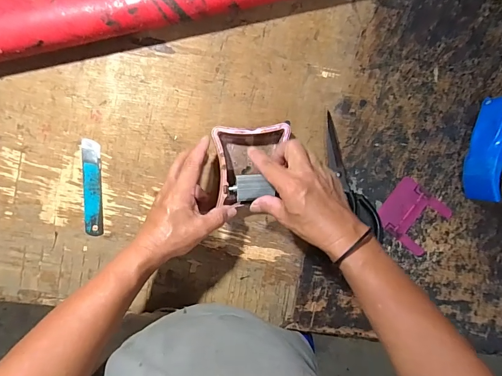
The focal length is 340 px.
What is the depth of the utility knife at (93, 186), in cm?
46.8
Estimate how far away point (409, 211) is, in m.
0.52
